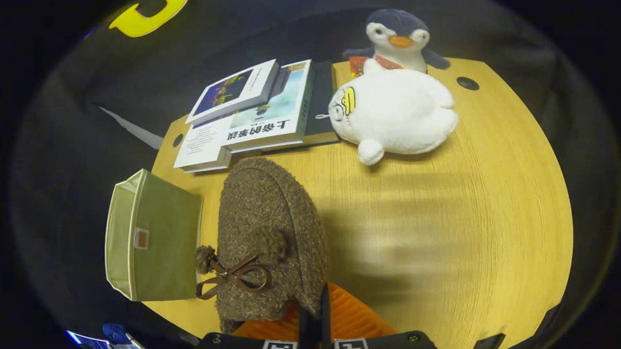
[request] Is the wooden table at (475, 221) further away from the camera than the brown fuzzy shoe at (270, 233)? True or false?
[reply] True.
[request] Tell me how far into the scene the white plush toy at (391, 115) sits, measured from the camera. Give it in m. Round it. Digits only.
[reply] 0.25
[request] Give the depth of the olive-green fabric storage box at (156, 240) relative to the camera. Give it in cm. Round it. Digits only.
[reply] 29
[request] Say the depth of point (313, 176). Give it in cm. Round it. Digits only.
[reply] 37
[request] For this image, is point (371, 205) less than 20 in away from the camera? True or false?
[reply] True.
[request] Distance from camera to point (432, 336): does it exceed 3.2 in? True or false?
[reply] True.
